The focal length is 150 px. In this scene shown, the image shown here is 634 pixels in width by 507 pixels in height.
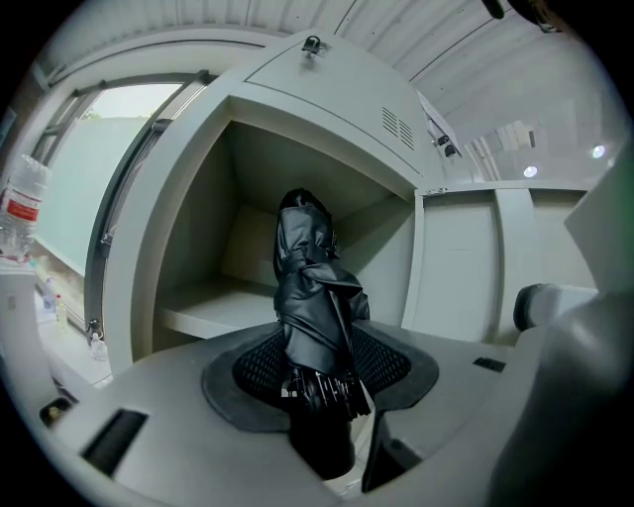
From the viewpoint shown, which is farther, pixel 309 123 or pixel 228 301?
pixel 228 301

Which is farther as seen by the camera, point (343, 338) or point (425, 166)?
point (425, 166)

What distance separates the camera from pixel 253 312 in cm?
19.1

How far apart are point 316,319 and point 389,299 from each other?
0.491ft

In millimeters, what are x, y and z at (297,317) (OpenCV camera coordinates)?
(-12, 39, 83)

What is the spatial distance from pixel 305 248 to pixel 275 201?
12.32 inches

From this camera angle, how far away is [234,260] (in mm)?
436

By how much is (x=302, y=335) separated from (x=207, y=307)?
143 millimetres

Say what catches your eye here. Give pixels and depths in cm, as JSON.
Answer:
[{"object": "umbrella", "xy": [311, 292], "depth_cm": 9.1}]

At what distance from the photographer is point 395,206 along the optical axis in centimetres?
22.4

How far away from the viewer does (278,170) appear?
24.5 centimetres

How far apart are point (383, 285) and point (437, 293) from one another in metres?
0.079

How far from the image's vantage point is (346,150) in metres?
0.144

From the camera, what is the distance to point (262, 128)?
12.4 centimetres

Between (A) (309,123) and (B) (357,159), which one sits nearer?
(A) (309,123)

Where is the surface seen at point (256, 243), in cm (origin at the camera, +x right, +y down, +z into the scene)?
(-20.2, -2.8, 46.5)

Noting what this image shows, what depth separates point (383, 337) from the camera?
0.068 metres

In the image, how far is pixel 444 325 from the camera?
0.403ft
